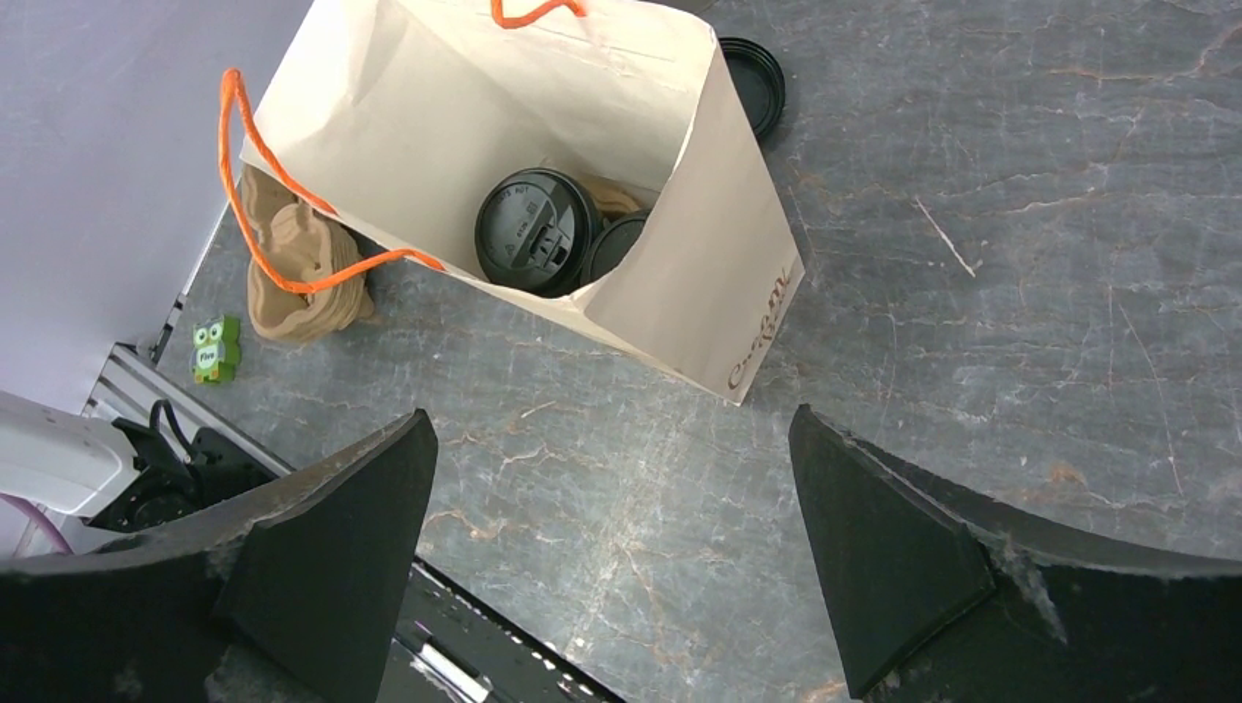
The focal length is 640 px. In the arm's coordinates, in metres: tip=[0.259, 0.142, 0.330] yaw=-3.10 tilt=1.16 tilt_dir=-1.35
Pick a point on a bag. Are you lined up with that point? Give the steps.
Bag: pixel (425, 101)
Going straight down, the gripper lands at: (791, 480)
Gap right in the image ≈ -0.171 m
Gap up in the image ≈ 0.214 m
Image right, in the arm's axes = (cos(yaw), sin(yaw)) = (cos(-3.10), sin(-3.10)) = (-0.999, -0.042)
Image up, in the arm's axes = (-sin(yaw), cos(yaw)) = (0.042, -0.999)
Move = gap right × image right + gap up × image up = -0.171 × (-0.999, -0.042) + 0.214 × (0.042, -0.999) = (0.180, -0.207) m
New position = tip + move = (0.259, 0.142) + (0.180, -0.207) = (0.439, -0.065) m
Length of the move = √(0.180² + (-0.207)²) = 0.274 m
Lined up (within 0.02 m)? 0.274 ≥ 0.02, so no
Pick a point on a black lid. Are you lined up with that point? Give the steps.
Black lid: pixel (536, 227)
Going straight down, the gripper lands at: (791, 480)
Gap right in the image ≈ -0.136 m
Gap up in the image ≈ 0.160 m
Image right, in the arm's axes = (cos(yaw), sin(yaw)) = (cos(-3.10), sin(-3.10)) = (-0.999, -0.042)
Image up, in the arm's axes = (-sin(yaw), cos(yaw)) = (0.042, -0.999)
Move = gap right × image right + gap up × image up = -0.136 × (-0.999, -0.042) + 0.160 × (0.042, -0.999) = (0.143, -0.154) m
New position = tip + move = (0.259, 0.142) + (0.143, -0.154) = (0.402, -0.012) m
Length of the move = √(0.143² + (-0.154)²) = 0.210 m
Lined up (within 0.02 m)? 0.210 ≥ 0.02, so no
